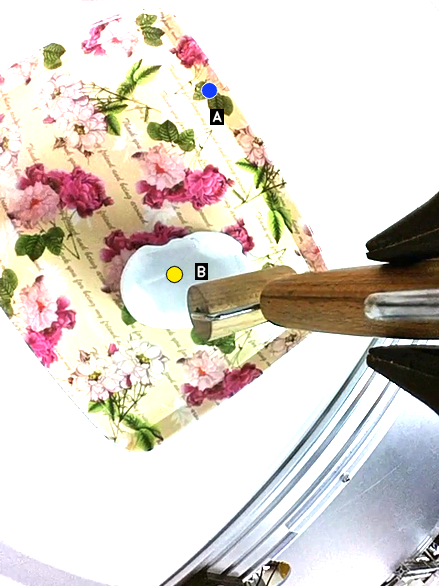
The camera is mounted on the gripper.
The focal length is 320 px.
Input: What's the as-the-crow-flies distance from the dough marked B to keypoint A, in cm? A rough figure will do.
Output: 14
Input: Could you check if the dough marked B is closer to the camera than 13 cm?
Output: no
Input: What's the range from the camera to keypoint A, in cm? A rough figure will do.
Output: 20
